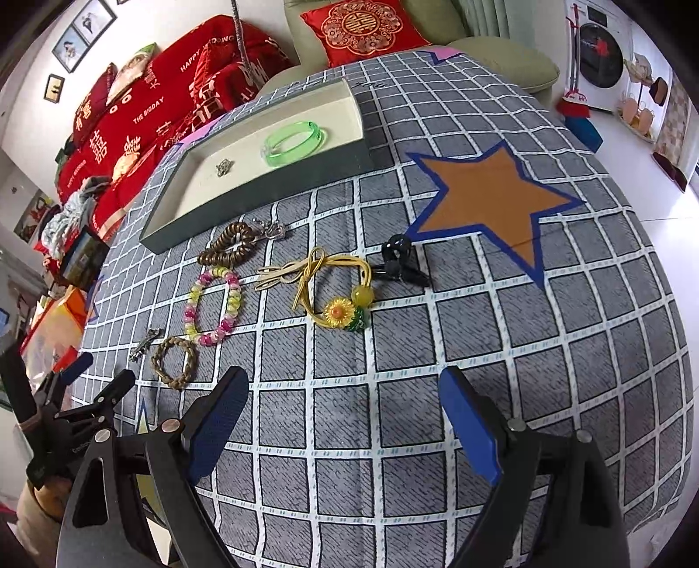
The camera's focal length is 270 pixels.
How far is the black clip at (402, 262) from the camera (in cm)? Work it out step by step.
Physical span ~ 2.8 cm
Opposite edges: (400, 280), (407, 236)
Apparent span = sqrt((407 - 400)**2 + (280 - 236)**2) = 45 px
Distance = focal length * physical span / apparent span = 270 * 2.8 / 45 = 16.8 cm
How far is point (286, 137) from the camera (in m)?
0.29
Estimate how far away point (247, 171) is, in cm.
28.6
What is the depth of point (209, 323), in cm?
20.3
